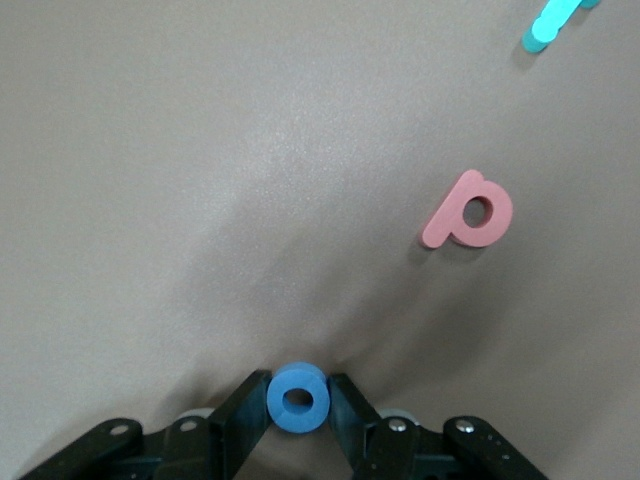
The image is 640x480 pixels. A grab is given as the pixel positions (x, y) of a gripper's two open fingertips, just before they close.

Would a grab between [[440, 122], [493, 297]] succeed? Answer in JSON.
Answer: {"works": true}

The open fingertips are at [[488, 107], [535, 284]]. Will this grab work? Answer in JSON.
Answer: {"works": false, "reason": "slips"}

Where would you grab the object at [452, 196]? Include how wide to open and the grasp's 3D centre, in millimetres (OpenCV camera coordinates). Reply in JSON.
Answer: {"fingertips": [[415, 185], [516, 257]], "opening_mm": 47, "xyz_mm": [54, -9, 146]}

